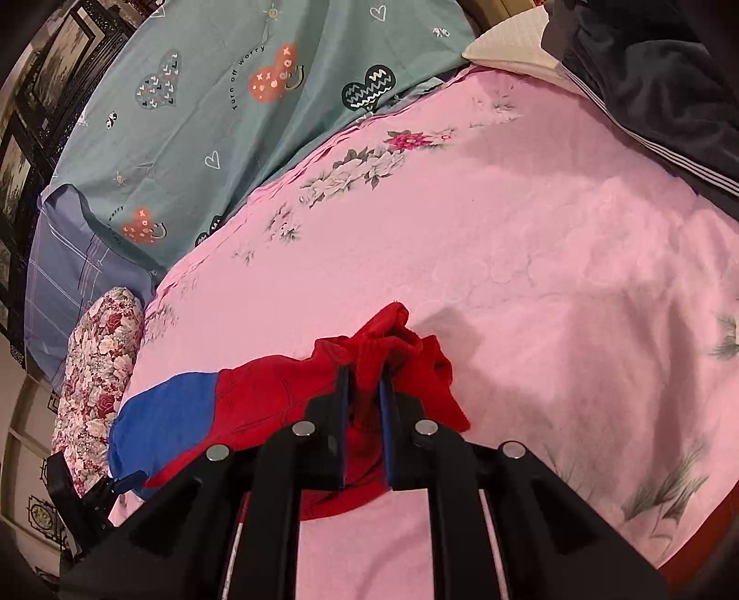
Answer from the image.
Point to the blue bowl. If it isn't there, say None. None
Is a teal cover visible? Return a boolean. True
